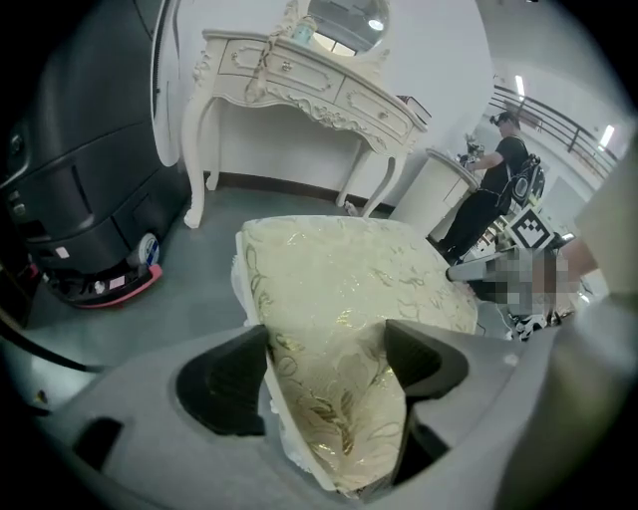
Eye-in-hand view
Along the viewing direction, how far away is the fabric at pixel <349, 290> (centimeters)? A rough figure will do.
Maybe 11 cm.
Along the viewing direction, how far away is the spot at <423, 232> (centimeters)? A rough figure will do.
117 cm or so.
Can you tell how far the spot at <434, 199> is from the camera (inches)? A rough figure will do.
38 in.
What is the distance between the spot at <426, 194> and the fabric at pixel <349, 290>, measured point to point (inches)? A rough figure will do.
approx 51 in
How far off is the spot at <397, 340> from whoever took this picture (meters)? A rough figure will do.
Somewhere near 0.08 m.
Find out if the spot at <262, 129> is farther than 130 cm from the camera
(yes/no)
no
